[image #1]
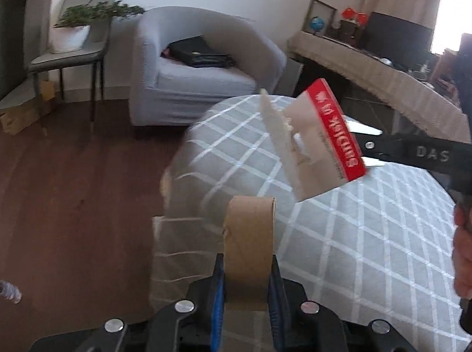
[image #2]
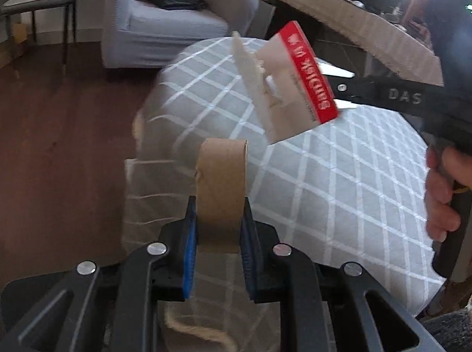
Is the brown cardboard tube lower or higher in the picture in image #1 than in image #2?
lower
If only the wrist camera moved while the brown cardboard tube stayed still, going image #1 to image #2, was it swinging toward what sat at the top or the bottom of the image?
the bottom
